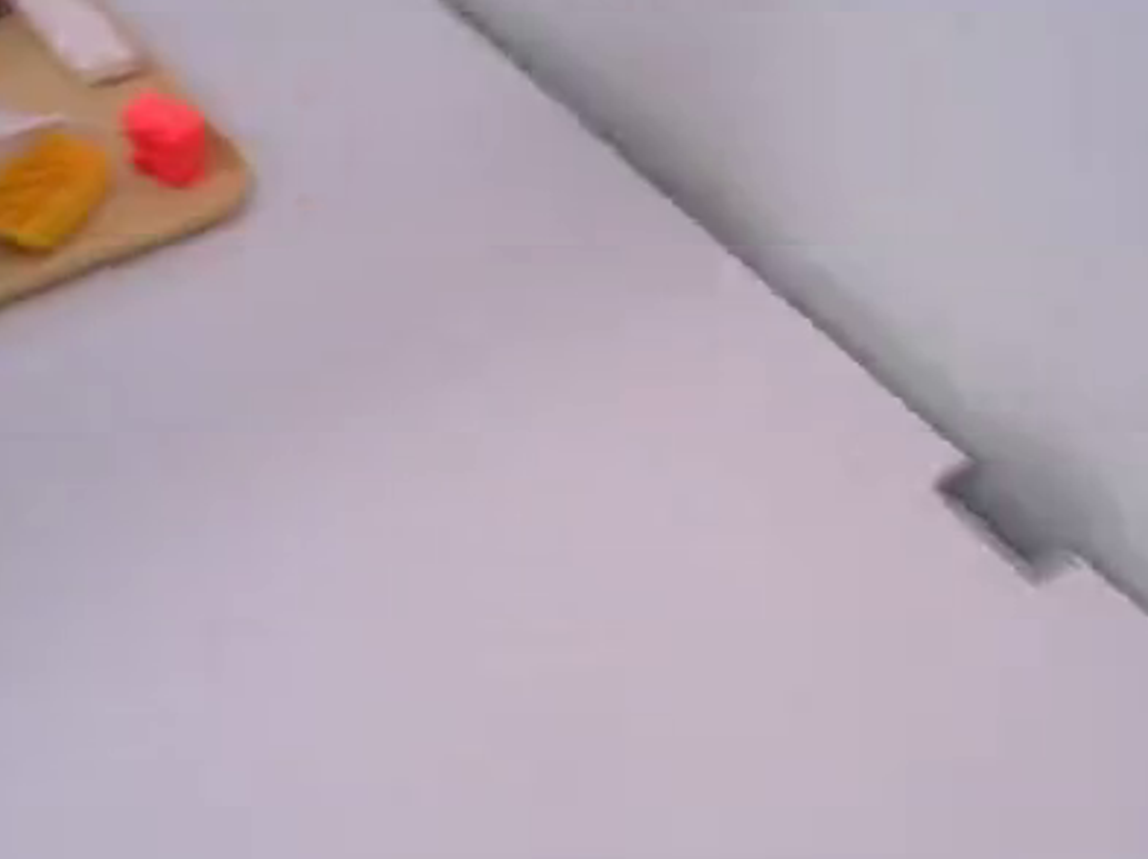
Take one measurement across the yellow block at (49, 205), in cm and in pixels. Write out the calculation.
Actual span ≈ 4.4 cm
Endpoints: (14, 158), (72, 235)
Span in the image = √((72 − 14)² + (235 − 158)²) = 96 px
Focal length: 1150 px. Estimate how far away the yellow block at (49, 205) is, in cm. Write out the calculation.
Depth = focal length × actual span / span in the image = 1150 × 4.4 / 96 = 52.7 cm
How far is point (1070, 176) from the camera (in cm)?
46.4
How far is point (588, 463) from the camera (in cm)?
51.4
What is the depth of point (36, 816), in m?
0.39
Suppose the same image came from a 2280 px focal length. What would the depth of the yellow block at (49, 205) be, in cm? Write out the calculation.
Depth = focal length × actual span / span in the image = 2280 × 4.4 / 96 = 104.5 cm
